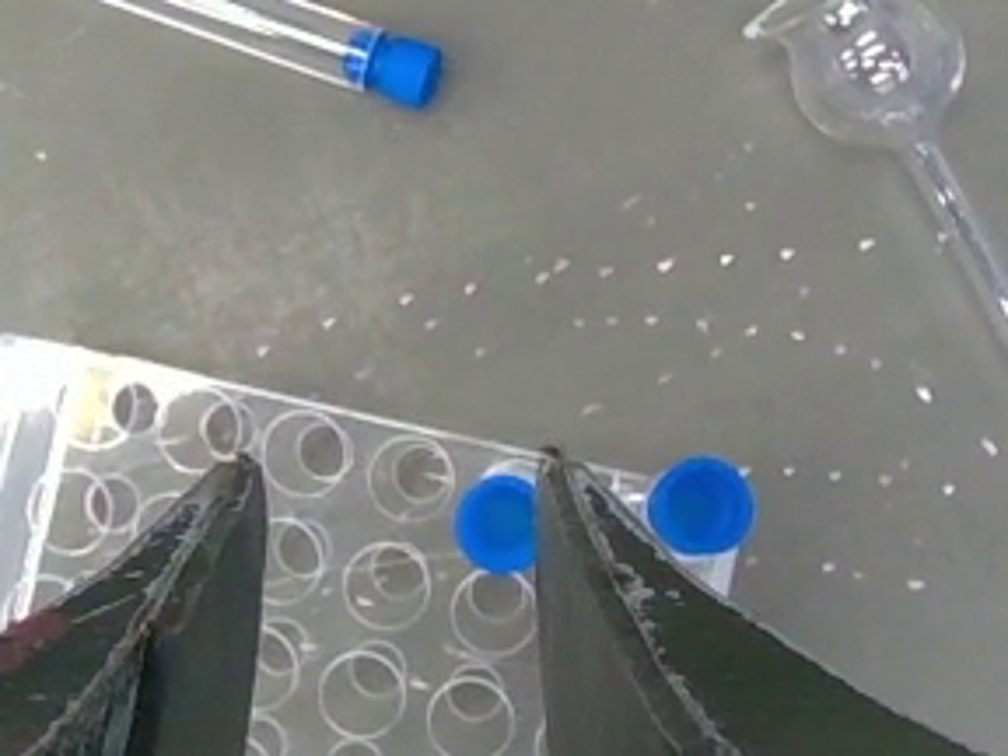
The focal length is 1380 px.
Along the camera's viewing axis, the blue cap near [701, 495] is one hundred seventy-nine millimetres out.
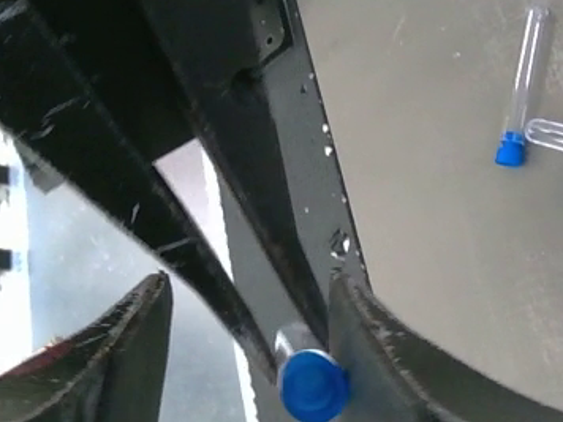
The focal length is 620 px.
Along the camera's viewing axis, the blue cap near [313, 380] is one hundred seventeen millimetres out.
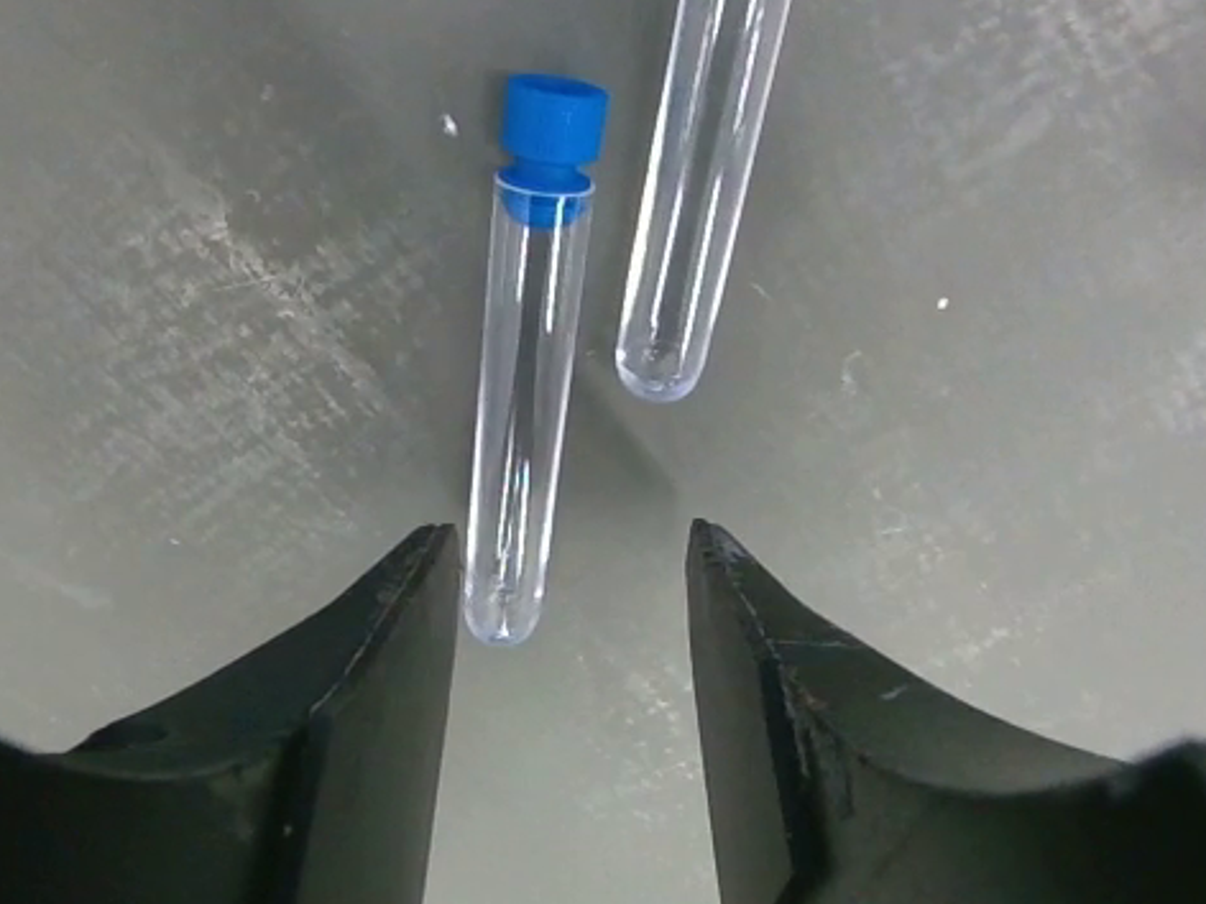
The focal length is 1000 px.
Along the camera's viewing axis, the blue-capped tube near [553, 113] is one hundred eighteen millimetres out.
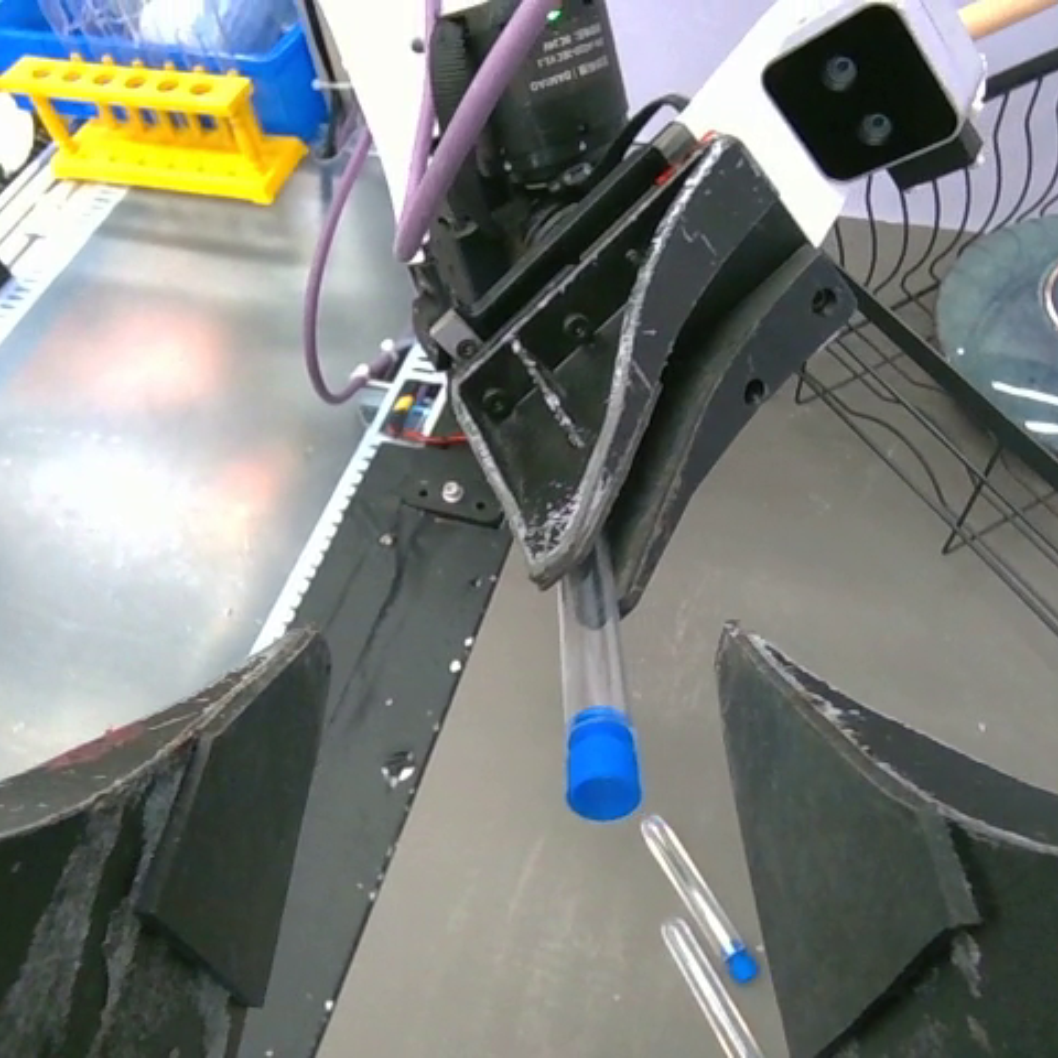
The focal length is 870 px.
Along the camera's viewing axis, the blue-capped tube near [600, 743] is one hundred forty-four millimetres out.
